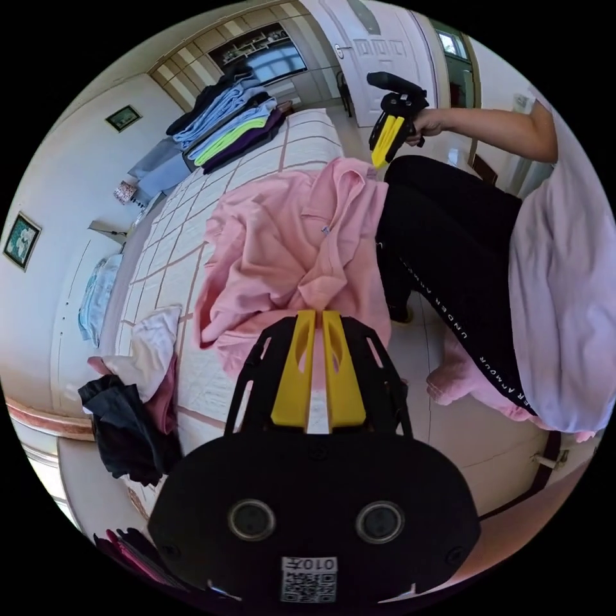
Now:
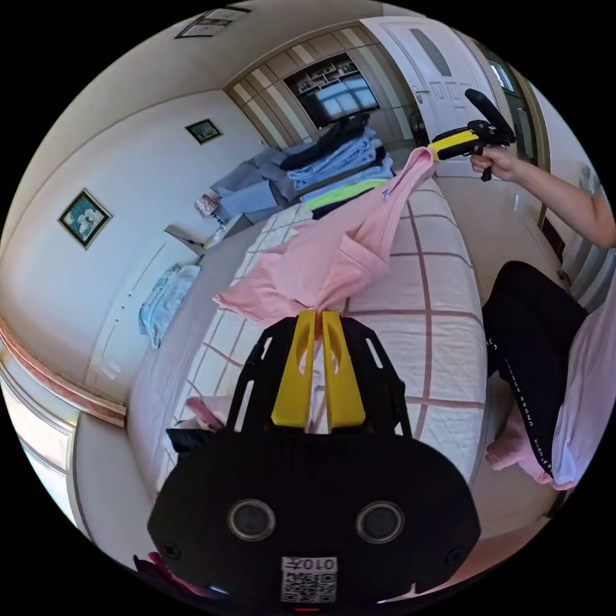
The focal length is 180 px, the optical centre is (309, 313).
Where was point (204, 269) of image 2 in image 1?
[125, 255]
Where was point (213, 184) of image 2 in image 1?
[131, 169]
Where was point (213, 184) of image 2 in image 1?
[131, 168]
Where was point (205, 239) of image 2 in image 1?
[128, 226]
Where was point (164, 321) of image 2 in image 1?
[99, 318]
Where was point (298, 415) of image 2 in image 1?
on the gripper
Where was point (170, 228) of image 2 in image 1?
[93, 223]
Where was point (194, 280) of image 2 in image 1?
[118, 269]
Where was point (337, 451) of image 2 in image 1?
on the gripper
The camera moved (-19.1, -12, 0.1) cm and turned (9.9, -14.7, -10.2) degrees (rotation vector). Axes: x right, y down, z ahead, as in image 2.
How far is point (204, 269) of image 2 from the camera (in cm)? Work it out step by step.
Match in image 1: (125, 255)
Lens distortion: too large to triangulate
Estimated depth ~ 122.9 cm
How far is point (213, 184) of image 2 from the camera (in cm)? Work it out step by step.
Match in image 1: (131, 168)
Lens distortion: too large to triangulate
Estimated depth ~ 168.6 cm
